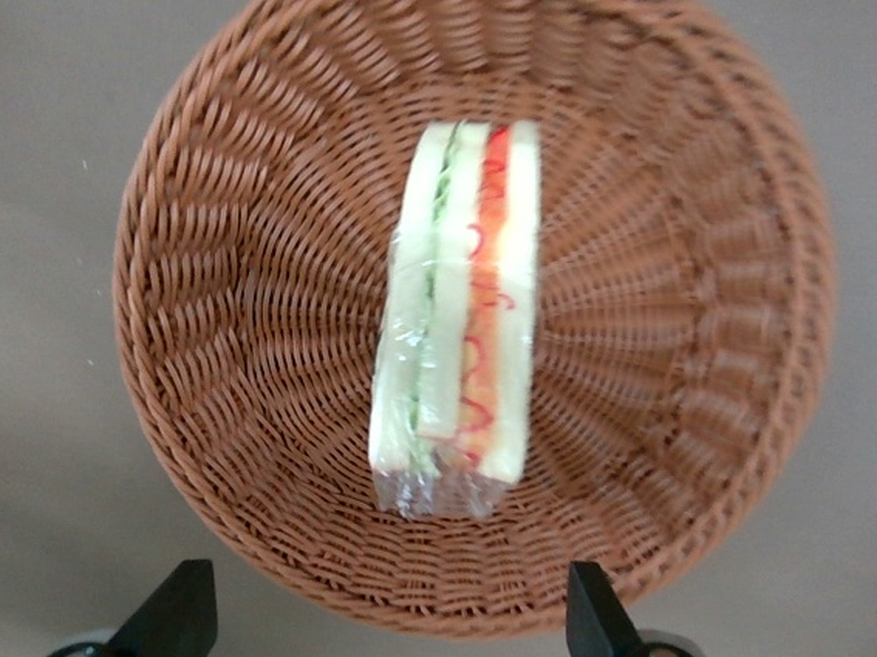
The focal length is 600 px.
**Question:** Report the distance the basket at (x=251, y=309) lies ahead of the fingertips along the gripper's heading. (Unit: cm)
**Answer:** The basket at (x=251, y=309) is 14.2 cm ahead.

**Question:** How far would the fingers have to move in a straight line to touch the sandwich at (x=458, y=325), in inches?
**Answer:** Roughly 3.2 in.

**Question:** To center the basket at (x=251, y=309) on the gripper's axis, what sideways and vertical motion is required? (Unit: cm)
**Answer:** You'd move 7.9 cm to the left and 6.4 cm up.

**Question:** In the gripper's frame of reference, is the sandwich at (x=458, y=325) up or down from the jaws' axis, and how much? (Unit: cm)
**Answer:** You'd move 6.3 cm up.

